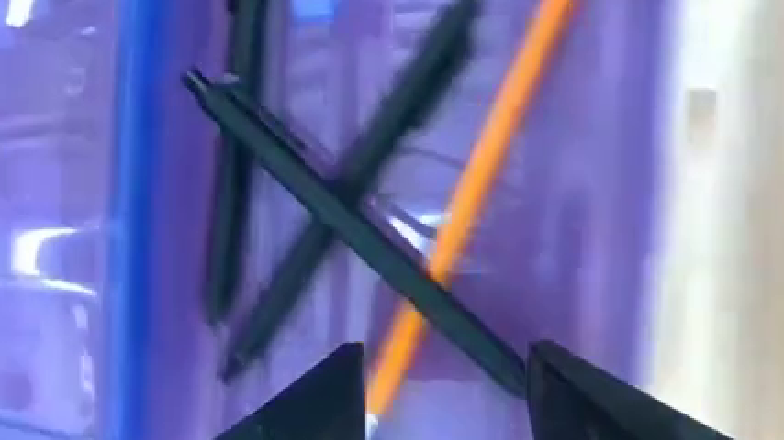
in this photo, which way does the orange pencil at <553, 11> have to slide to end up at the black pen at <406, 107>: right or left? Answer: left
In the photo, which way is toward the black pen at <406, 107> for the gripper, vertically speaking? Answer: up
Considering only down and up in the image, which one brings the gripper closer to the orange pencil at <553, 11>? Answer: up
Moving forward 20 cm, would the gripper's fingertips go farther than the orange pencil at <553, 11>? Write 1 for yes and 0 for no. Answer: 1
